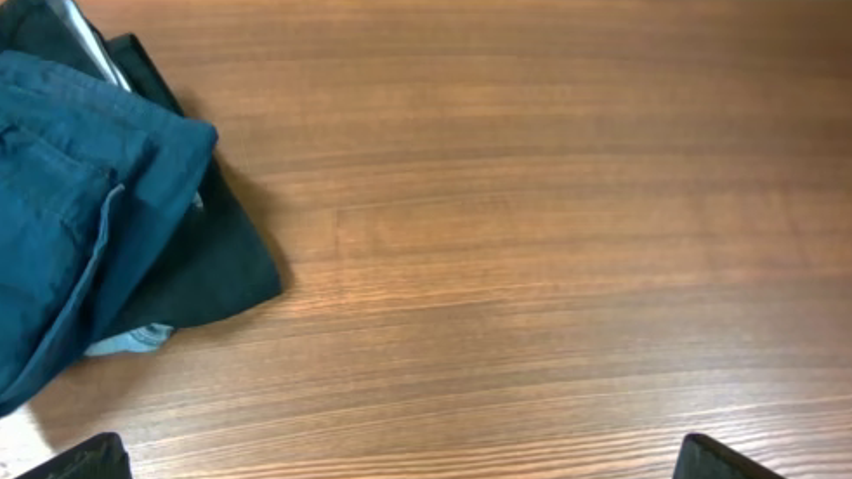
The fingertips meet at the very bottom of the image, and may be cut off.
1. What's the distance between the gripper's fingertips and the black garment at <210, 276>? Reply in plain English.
About 37.7 cm.
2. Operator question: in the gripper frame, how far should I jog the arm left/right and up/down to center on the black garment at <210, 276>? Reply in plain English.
Go 15.4 cm to the left and 13.1 cm down.
